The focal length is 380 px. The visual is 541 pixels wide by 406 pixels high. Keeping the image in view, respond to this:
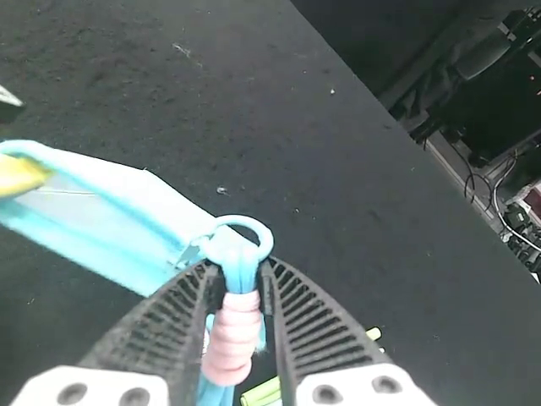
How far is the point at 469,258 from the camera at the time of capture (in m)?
0.411

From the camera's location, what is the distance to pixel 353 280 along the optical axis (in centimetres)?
36.0

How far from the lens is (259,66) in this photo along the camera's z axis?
43.7cm

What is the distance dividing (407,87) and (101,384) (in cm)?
80.0

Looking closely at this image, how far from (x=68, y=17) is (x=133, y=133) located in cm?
14.9

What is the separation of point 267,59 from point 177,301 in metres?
0.393

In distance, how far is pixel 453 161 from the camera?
1.232 m

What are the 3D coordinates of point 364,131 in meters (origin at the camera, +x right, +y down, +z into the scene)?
(0.114, -0.076, 0.444)

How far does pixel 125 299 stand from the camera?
291mm

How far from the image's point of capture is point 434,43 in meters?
0.672

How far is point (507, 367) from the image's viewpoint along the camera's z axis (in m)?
0.369

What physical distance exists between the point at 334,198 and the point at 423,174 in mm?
126

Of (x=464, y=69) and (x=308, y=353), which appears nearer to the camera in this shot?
(x=308, y=353)

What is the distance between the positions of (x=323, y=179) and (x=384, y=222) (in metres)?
0.077

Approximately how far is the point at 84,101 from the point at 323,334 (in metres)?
0.339

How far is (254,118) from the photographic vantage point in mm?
403

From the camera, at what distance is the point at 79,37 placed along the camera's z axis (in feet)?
1.247

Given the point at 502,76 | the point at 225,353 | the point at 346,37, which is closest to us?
the point at 225,353

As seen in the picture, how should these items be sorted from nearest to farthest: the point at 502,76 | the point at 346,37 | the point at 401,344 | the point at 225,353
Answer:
1. the point at 225,353
2. the point at 401,344
3. the point at 346,37
4. the point at 502,76

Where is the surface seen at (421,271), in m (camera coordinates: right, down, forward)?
(0.156, 0.075, 0.386)

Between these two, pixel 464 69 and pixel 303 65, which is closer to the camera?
pixel 303 65

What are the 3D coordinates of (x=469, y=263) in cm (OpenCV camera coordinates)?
(21.5, 7.0, 40.8)
